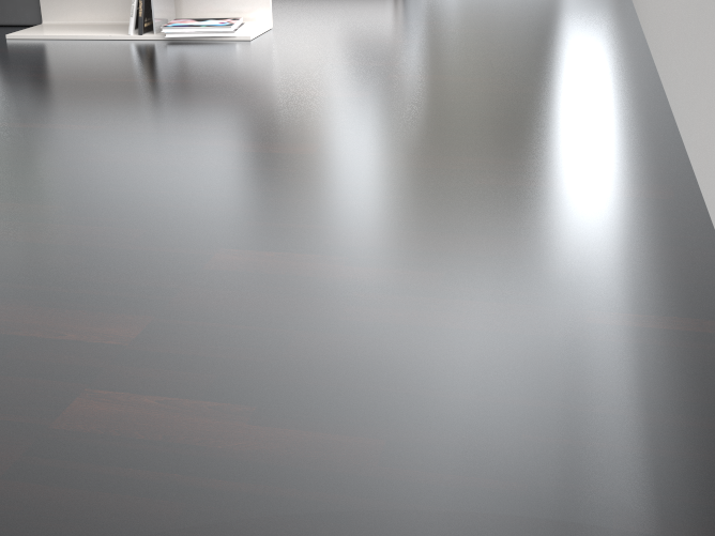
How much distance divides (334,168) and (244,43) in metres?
1.58

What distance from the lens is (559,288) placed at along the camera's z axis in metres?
1.32

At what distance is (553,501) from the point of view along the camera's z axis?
891mm

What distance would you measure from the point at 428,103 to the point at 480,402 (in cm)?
143

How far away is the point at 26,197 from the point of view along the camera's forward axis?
1.74 metres

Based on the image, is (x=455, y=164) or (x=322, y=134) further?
(x=322, y=134)

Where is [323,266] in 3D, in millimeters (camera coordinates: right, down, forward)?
(-50, -2, 1408)

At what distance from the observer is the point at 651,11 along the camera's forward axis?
2976 mm

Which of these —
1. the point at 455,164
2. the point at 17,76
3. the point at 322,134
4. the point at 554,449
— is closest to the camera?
the point at 554,449

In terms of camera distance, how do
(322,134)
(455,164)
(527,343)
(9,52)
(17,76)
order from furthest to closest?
1. (9,52)
2. (17,76)
3. (322,134)
4. (455,164)
5. (527,343)

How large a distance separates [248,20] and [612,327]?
8.90 ft

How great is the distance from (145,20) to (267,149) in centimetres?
165

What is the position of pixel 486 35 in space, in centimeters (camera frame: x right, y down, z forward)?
(46, -83, 331)

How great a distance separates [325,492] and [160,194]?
3.16 feet

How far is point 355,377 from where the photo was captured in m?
1.11

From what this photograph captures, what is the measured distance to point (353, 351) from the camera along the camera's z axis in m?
1.16

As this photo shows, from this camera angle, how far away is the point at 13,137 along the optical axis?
2.15m

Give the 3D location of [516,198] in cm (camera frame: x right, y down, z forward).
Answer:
(28, -12, 167)

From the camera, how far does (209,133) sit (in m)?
2.14

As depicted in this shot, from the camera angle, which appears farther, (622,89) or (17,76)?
(17,76)

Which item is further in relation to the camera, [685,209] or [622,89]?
[622,89]

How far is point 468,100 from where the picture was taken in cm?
239

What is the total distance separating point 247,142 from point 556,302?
0.99 metres
